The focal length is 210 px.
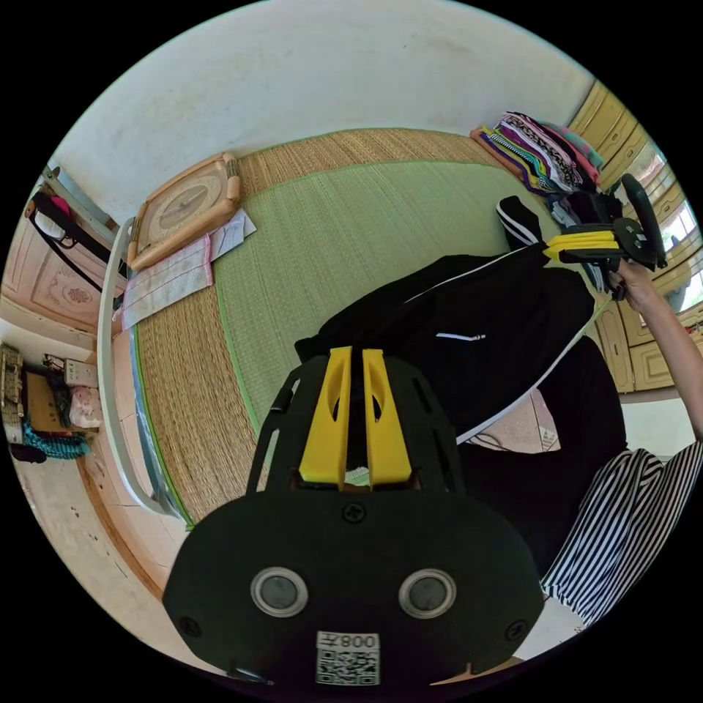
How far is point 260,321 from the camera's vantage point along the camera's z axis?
0.426 meters

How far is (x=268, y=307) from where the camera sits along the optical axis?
1.416 ft

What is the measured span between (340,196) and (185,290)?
0.501 m

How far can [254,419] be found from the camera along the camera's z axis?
1.278ft

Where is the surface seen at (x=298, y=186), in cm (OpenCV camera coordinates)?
(-17.7, -52.9, 49.2)

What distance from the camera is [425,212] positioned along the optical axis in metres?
0.502

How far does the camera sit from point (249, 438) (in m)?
0.383

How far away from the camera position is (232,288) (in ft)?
1.422

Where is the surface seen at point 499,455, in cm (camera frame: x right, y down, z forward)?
(33.3, 22.5, 38.1)

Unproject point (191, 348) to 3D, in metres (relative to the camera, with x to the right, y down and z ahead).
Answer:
(-0.399, -0.022, 0.407)

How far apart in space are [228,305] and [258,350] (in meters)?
0.143

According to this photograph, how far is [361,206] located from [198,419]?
2.254ft

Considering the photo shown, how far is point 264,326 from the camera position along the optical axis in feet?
1.392

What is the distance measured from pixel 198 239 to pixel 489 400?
0.869m

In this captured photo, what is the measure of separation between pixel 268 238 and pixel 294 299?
20.4cm

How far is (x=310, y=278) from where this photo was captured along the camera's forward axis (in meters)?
0.448

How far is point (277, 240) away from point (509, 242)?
0.724 meters

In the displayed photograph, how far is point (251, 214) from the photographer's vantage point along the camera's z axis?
1.534 ft
